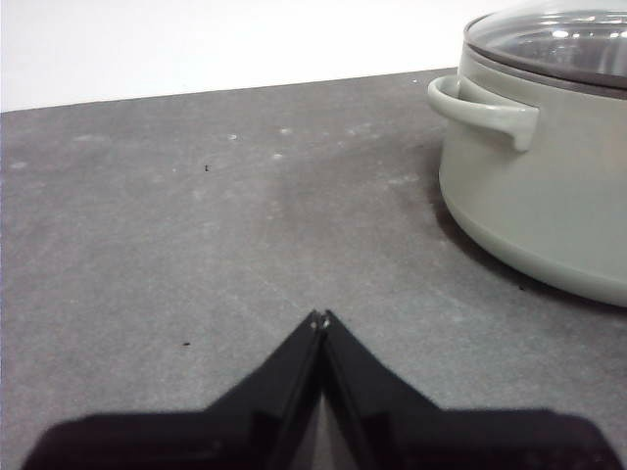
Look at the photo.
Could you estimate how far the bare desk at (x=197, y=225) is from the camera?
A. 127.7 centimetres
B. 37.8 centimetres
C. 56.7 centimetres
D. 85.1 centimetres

B

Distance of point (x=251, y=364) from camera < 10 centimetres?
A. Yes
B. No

B

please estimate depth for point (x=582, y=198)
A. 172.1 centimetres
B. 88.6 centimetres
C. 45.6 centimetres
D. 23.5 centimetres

D

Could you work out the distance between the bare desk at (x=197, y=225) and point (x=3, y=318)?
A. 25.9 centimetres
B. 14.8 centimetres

B

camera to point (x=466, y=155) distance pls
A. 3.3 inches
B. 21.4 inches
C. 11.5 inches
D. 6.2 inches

C

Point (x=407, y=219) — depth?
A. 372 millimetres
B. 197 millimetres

A

